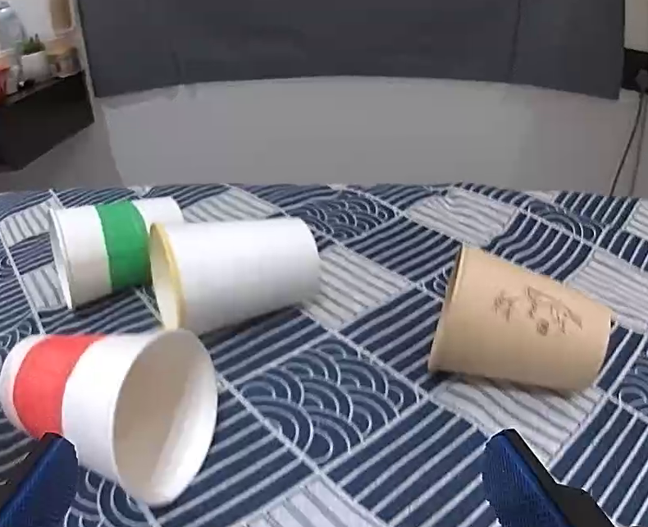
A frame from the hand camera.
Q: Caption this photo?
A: Tipped-over cups on a patterned tablecloth
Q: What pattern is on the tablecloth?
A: It has a patchwork of diamonds filled with stripes and wave-like arcs.
Q: Relative to the camera, is the red-banded white cup at pixel (111, 403) farther off than the brown cup at pixel (517, 319)?
A: no
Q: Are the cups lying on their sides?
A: Yes, all of the cups are lying on their sides.
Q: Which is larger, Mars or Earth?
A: Earth
